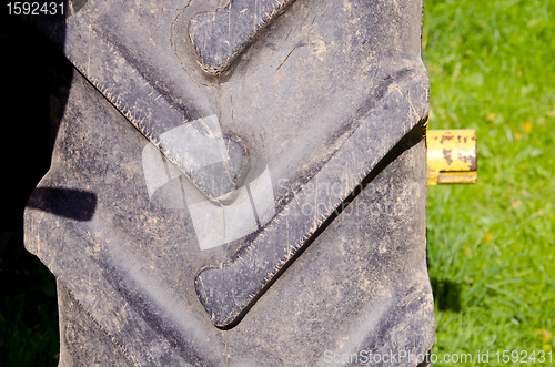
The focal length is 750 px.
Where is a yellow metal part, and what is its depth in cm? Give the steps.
Position in the image: (451, 156)
Opposite edges: (451, 130), (452, 183)
Span in pixels = √((452 - 451)² + (183 - 130)²) = 53 px
Real span ≈ 7.0 cm
Depth = focal length × real span / span in pixels = 750 × 7.0 / 53 = 99.1 cm
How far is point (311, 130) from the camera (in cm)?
82.3
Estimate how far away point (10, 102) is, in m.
0.946
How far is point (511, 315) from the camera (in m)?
1.371
